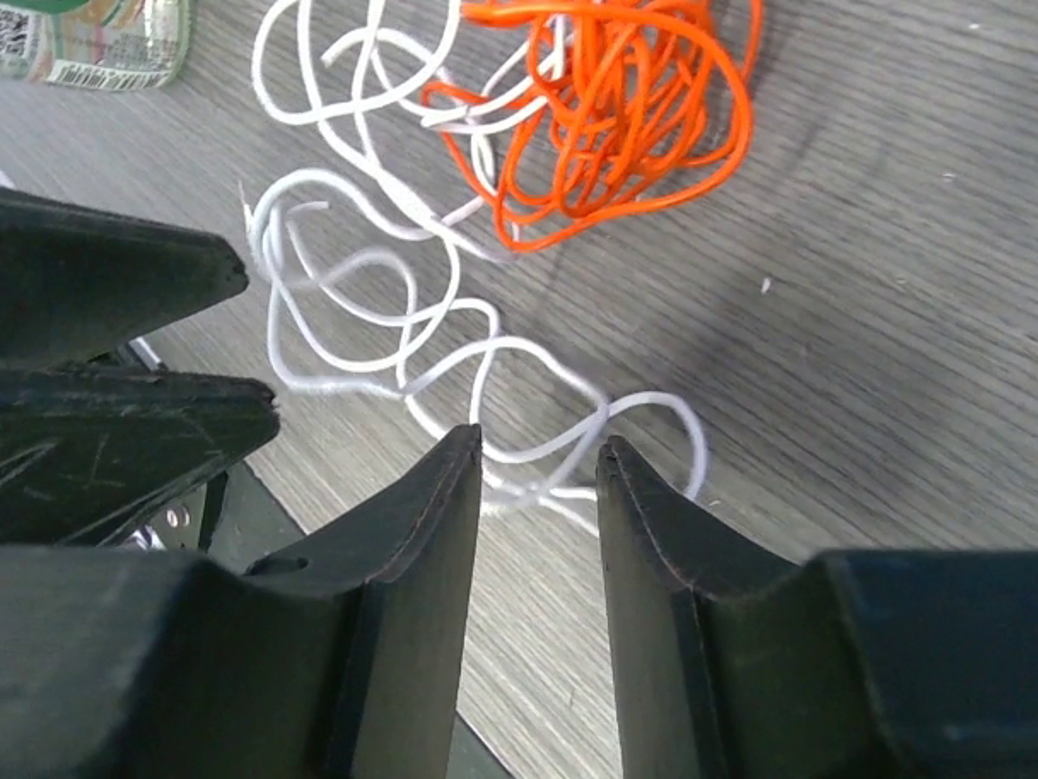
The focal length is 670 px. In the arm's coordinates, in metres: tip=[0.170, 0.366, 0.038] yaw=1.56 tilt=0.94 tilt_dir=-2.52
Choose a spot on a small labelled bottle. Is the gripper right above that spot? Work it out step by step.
Small labelled bottle: pixel (86, 23)
Where the gripper would land: (593, 429)
Error right in the image ≈ -0.180 m
Error up in the image ≈ 0.120 m
Image right, in the arm's axes = (cos(yaw), sin(yaw)) = (cos(1.56), sin(1.56)) = (0.011, 1.000)
Image up, in the arm's axes = (-sin(yaw), cos(yaw)) = (-1.000, 0.011)
Move = error right × image right + error up × image up = -0.180 × (0.011, 1.000) + 0.120 × (-1.000, 0.011) = (-0.122, -0.179) m
Goal = tip + move = (0.170, 0.366) + (-0.122, -0.179) = (0.048, 0.187) m
Distance to move = √((-0.122)² + (-0.179)²) = 0.217 m
Lined up (within 0.02 m)? 0.217 ≥ 0.02, so no
